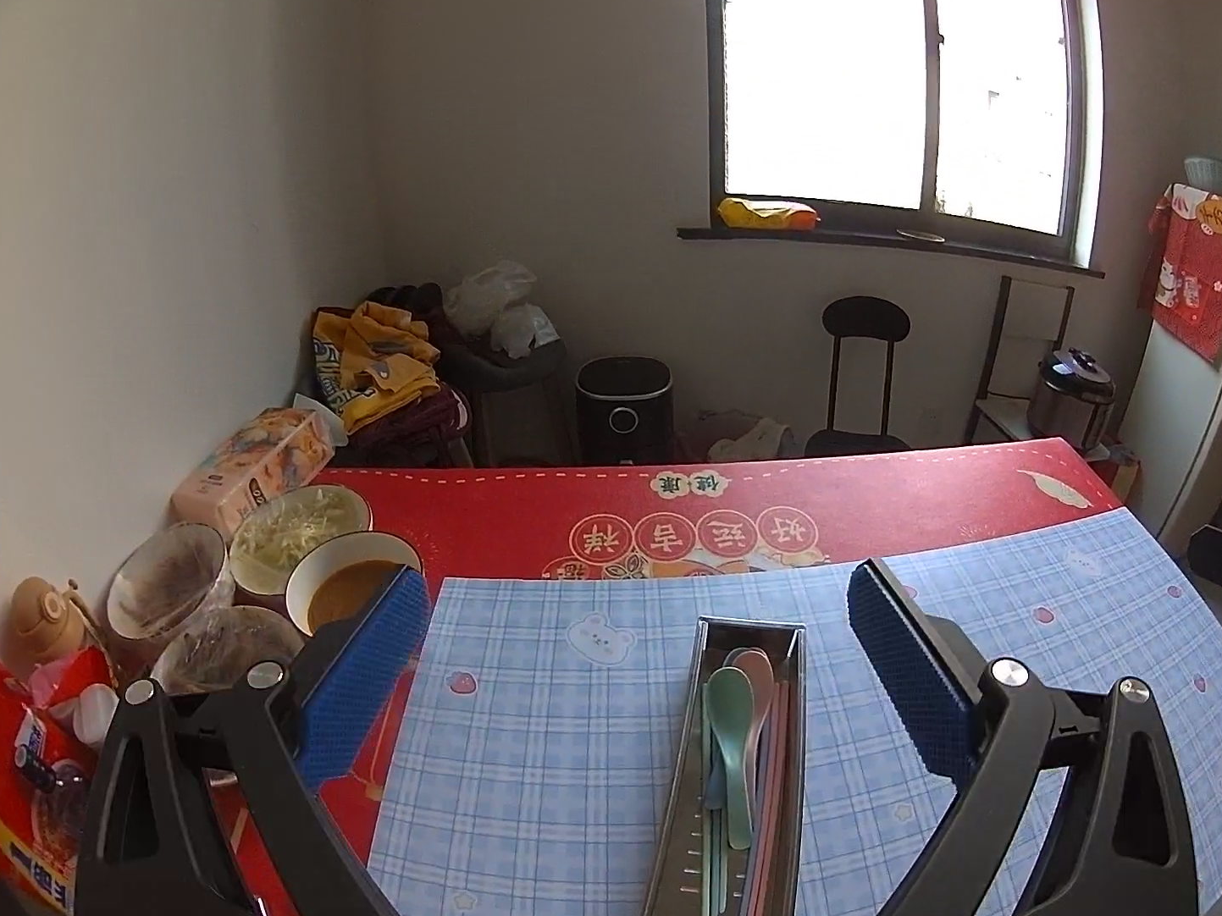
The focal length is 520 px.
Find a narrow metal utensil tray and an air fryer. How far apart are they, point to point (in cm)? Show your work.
Narrow metal utensil tray: at (787, 709), depth ~ 37.9 cm
Air fryer: at (622, 404), depth ~ 119.2 cm
Difference across the image ~ 31.7 cm
Depth difference = 119.2 - 37.9 = 81.3 cm
Straight-line distance = sqrt(difference across the image**2 + depth difference**2) = sqrt(31.7**2 + 81.3**2) = 87.3 cm
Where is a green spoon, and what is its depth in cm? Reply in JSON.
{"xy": [728, 717], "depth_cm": 34.7}
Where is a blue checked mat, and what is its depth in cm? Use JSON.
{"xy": [555, 768], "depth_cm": 34.5}
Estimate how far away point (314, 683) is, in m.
0.066
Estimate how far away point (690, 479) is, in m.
0.687
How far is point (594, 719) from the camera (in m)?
0.387
